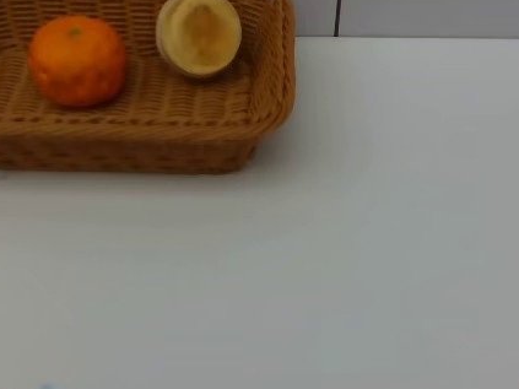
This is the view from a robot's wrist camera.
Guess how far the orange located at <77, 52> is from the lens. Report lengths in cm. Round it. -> 57 centimetres
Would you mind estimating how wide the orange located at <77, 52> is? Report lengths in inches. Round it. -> 3 inches
